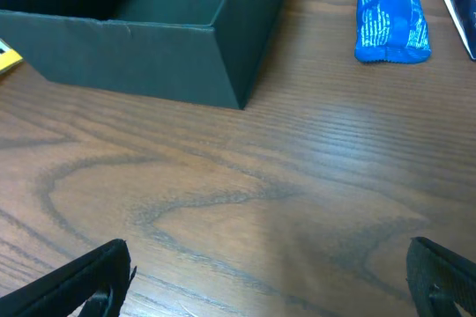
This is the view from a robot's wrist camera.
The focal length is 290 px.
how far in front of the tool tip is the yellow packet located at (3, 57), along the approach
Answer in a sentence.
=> The fingertips would draw level with the yellow packet located at (3, 57) after a forward move of 23.8 centimeters.
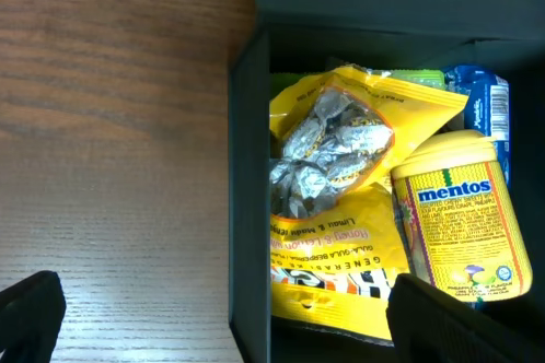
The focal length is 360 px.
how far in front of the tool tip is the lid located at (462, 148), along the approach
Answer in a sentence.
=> The fingertips would draw level with the lid located at (462, 148) after a forward move of 11.0 centimeters.
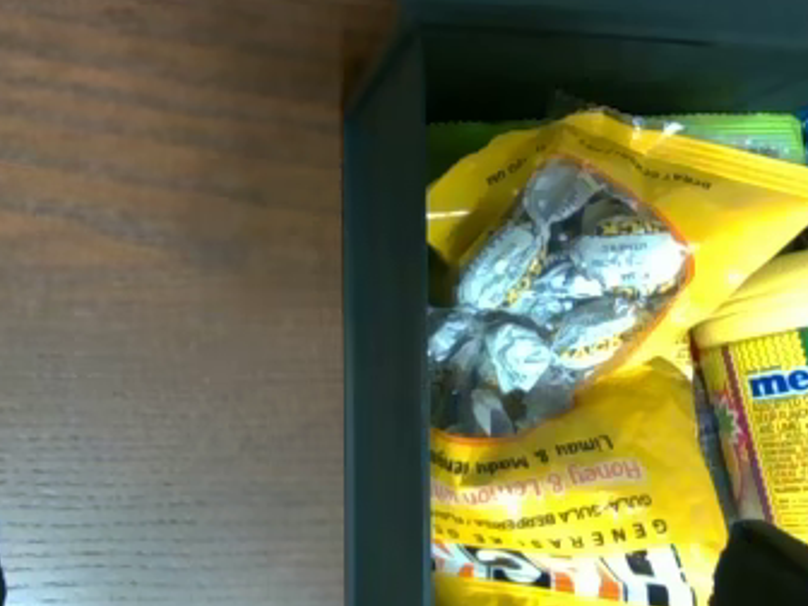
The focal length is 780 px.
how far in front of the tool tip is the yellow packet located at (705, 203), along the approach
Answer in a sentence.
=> The fingertips would draw level with the yellow packet located at (705, 203) after a forward move of 10.4 centimeters.
